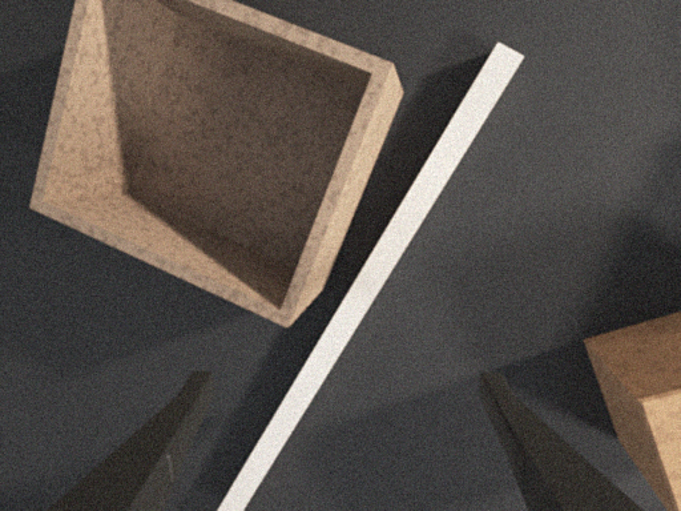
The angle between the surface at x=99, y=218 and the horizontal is 89 degrees.
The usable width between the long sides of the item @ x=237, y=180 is 7.7 cm.
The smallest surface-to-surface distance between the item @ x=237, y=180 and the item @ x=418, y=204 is 1.0 cm.
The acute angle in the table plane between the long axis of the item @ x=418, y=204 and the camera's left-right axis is 60 degrees.
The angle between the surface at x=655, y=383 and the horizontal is 90 degrees.
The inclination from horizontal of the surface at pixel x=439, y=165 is 0 degrees.
